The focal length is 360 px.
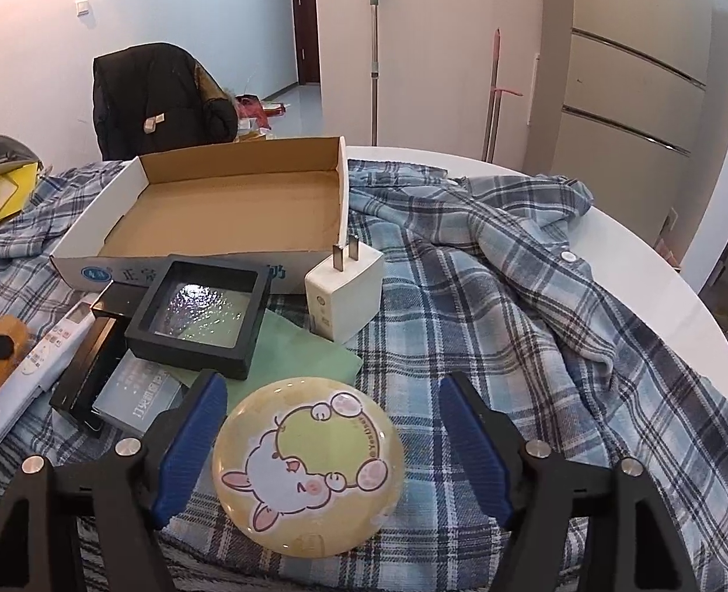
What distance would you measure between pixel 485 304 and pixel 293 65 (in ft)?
14.453

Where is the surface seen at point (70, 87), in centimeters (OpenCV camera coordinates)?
(-149.4, -107.6, 114.5)

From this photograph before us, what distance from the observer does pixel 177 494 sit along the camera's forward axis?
66 mm

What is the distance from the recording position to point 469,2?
1.015m

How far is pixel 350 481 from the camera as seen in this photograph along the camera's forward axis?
0.102 m

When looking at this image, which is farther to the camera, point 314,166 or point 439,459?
point 314,166

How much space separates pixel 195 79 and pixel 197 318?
55.39 inches

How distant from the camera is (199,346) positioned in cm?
16.3

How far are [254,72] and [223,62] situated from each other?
535 mm

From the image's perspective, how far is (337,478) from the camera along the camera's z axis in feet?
0.332

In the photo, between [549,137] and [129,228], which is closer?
[129,228]

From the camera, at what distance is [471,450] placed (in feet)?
0.276

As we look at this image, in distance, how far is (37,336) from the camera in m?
0.196

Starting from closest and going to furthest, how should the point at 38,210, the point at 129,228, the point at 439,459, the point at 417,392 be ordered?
the point at 439,459
the point at 417,392
the point at 129,228
the point at 38,210

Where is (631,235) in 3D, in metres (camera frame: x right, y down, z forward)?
(0.311, -0.064, 0.325)

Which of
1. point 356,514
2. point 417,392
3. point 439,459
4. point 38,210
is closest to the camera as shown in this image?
point 356,514

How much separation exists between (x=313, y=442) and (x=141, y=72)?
5.064ft

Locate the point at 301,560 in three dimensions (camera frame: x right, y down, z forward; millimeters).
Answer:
(-24, 117, 125)

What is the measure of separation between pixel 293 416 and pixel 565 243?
27.4cm

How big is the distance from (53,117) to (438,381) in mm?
2053

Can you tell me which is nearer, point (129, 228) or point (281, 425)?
point (281, 425)

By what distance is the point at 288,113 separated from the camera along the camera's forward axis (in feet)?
9.613

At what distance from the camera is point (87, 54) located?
1156 mm
